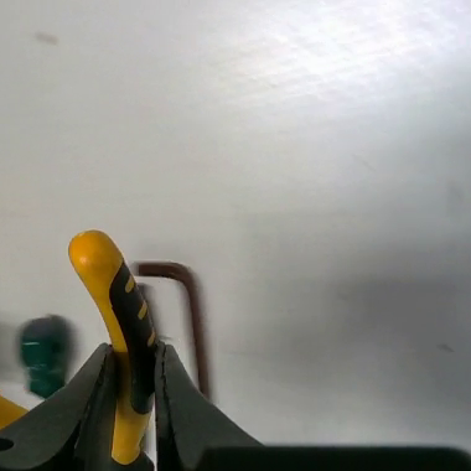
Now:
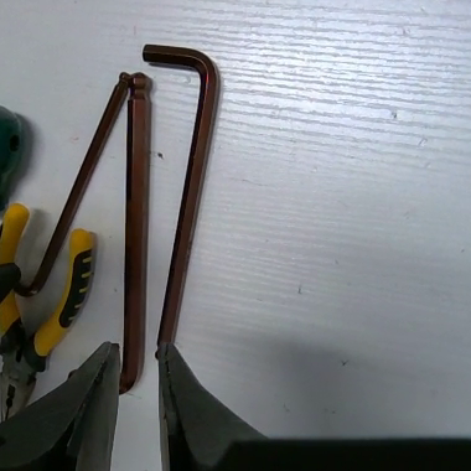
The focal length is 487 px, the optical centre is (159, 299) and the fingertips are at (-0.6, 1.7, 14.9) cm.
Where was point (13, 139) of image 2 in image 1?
[54, 346]
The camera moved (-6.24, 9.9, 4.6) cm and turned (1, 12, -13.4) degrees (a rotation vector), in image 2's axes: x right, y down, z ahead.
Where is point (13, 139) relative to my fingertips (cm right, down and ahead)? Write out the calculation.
Same point in image 1: (54, 346)
Lens distortion: small
Corrected for the turn = (54, 346) rotated by (-1, -12, 13.4) degrees = (-69, 318)
Disparity in y = 318 − 139 = 179 px
Pixels from centre = 318 − 299 = 19 px
Depth = (focal length × move down − pixels from centre × move ahead) / disparity = (487 × 9.9 − 19 × 4.6) / 179 = (4821.3 − 87.4) / 179 = 4733.9 / 179 = 26.4 cm
Right of the camera ≈ -8.0 cm
Down from the camera ≈ -8.8 cm
Offset = (right, down, depth) − fingertips = (-8.0, -8.8, 26.4) − (-0.6, 1.7, 14.9) = (-7.4, -10.5, 11.5) cm
Would closing now pinch that exact spot? no
